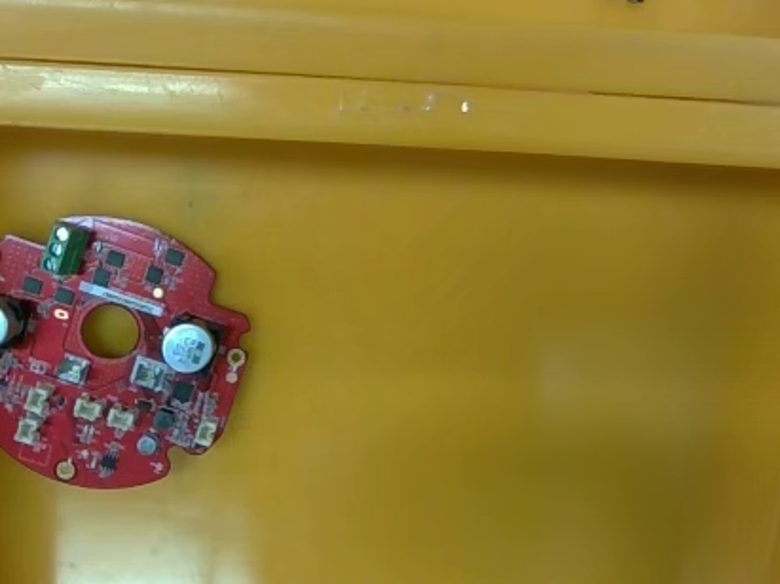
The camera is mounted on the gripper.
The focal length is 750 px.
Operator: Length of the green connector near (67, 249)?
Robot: About 1.7 cm
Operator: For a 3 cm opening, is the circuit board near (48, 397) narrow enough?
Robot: No
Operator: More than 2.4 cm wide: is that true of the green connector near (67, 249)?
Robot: No
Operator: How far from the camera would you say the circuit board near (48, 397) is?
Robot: About 24.8 cm
